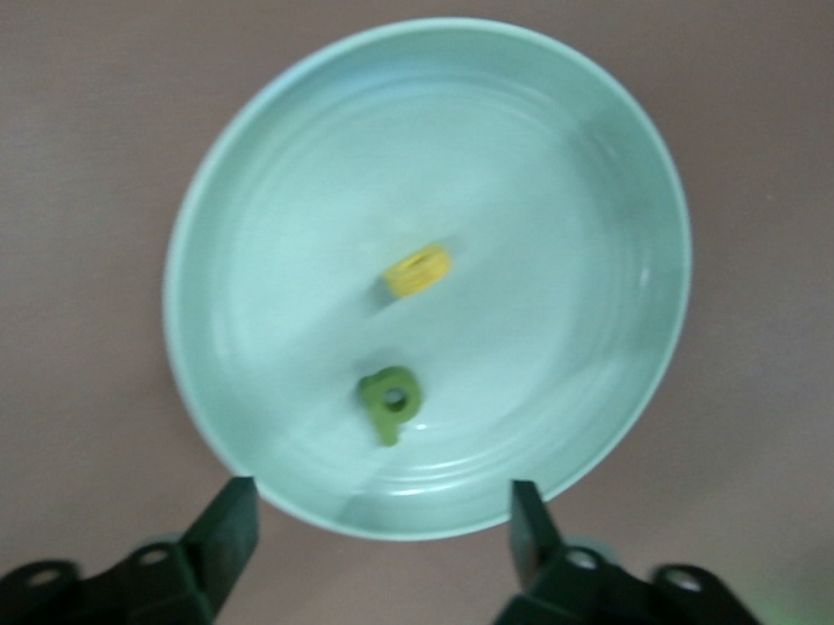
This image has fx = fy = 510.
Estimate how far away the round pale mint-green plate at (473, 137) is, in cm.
18.2
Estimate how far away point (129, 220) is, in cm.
17.4
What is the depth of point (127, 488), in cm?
20.4
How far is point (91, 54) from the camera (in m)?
0.157
